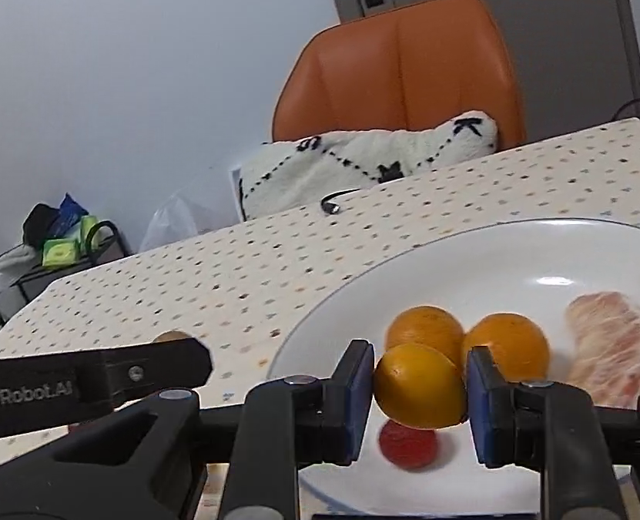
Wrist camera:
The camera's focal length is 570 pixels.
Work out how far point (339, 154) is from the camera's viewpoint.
The camera sees point (339, 154) at a depth of 938 millimeters.
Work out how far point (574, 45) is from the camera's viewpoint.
The camera sees point (574, 45) at a depth of 1571 millimeters.
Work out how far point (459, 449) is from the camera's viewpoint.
The camera sees point (459, 449) at a depth of 229 millimeters.
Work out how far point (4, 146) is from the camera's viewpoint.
The camera sees point (4, 146) at a depth of 2004 millimeters.
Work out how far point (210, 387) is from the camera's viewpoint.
The camera sees point (210, 387) at a depth of 353 millimeters.
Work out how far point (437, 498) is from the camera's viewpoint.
The camera sees point (437, 498) at a depth of 210 millimeters.
